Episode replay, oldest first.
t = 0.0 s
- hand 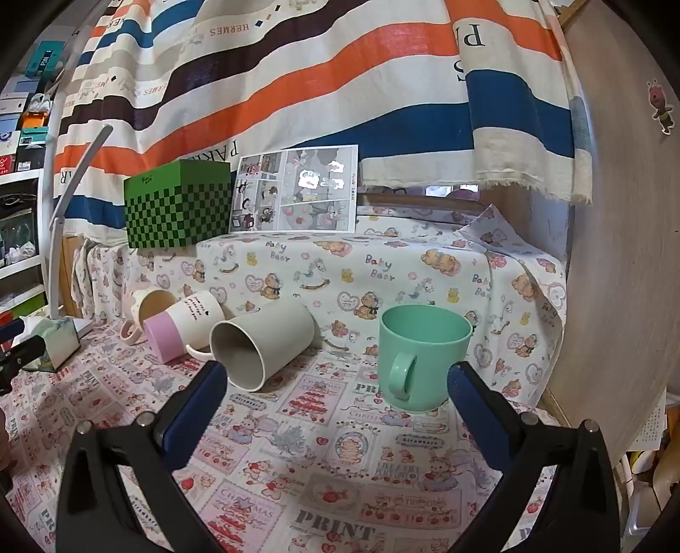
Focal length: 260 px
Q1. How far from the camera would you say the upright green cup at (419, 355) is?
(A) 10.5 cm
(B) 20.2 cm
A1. B

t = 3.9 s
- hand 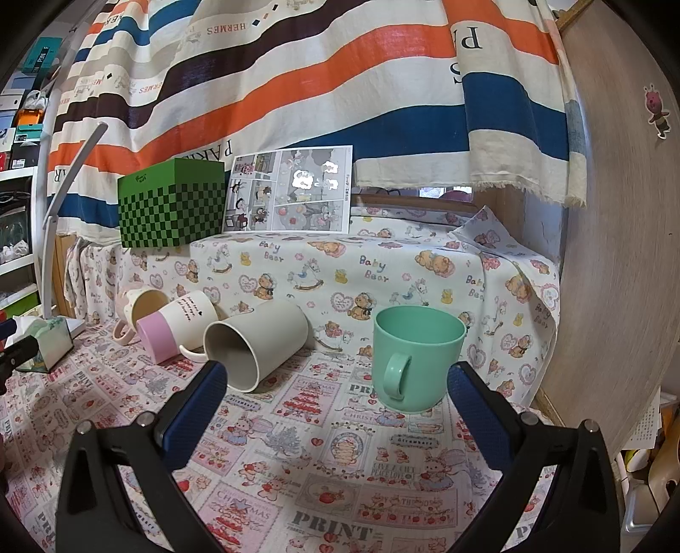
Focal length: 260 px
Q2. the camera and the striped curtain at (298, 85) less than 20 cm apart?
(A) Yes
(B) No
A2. B

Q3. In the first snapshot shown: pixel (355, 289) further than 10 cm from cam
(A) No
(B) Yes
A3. B

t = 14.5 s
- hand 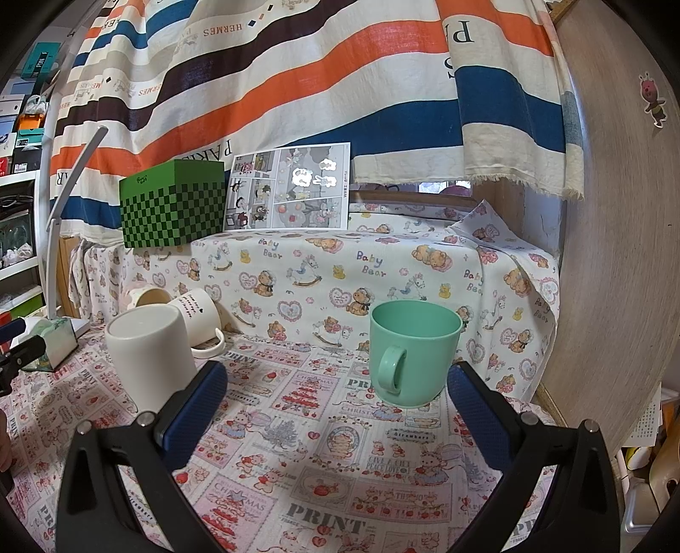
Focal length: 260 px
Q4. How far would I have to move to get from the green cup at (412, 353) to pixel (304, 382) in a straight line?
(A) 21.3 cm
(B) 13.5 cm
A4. B

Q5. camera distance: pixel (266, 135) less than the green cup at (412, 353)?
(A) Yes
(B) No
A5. B

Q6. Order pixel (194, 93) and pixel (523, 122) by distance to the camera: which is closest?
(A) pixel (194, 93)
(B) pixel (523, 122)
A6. B

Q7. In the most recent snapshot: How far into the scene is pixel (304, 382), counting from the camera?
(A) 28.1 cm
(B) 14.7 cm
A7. A

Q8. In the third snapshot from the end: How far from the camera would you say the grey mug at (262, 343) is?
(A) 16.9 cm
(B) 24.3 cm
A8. B

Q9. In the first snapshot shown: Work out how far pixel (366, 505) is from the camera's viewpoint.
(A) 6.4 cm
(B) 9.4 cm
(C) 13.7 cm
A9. C

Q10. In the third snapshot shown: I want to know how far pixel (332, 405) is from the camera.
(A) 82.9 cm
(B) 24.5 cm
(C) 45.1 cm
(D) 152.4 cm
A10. B

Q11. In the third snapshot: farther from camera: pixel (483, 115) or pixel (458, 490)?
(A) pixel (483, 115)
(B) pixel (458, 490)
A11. A

